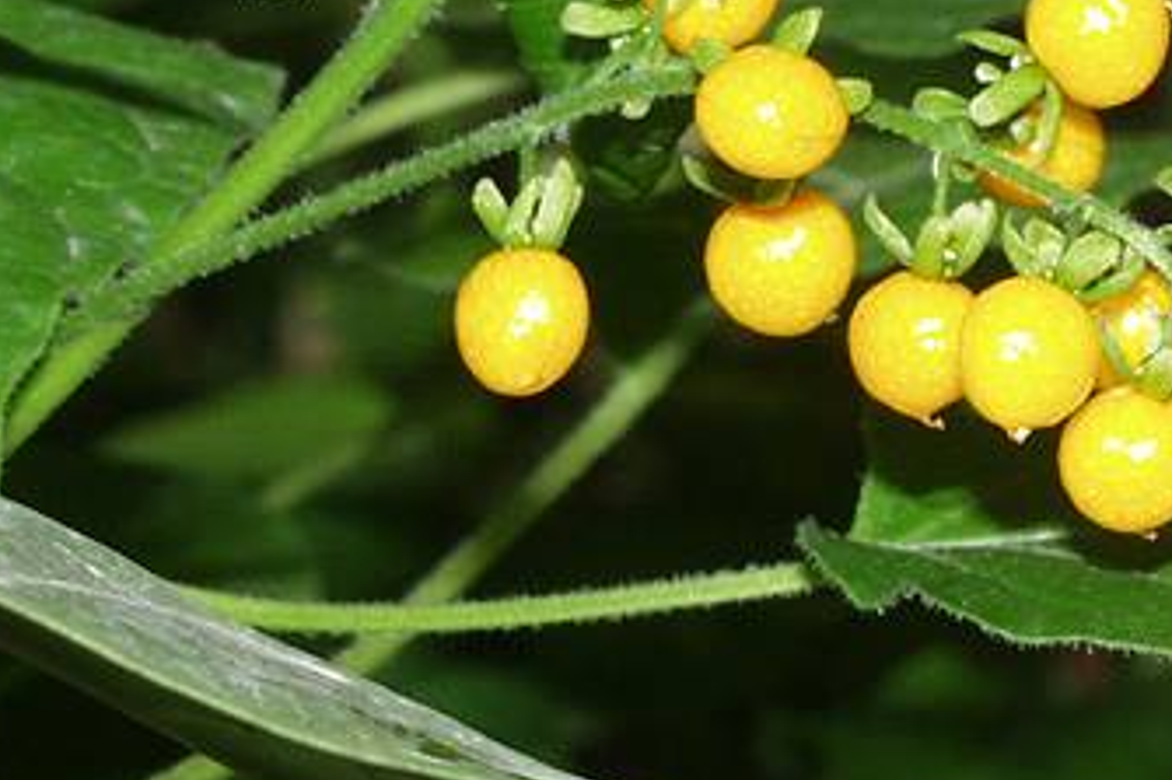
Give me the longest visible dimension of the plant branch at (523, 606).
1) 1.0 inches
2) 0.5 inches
1)
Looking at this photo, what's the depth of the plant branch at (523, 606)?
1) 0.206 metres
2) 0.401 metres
1)
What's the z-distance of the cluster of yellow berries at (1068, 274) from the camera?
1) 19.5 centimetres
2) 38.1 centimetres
1)
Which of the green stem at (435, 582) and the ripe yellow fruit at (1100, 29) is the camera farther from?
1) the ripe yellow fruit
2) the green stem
2)
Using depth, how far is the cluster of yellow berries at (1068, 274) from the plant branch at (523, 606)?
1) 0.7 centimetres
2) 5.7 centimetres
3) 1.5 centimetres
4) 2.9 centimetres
4)
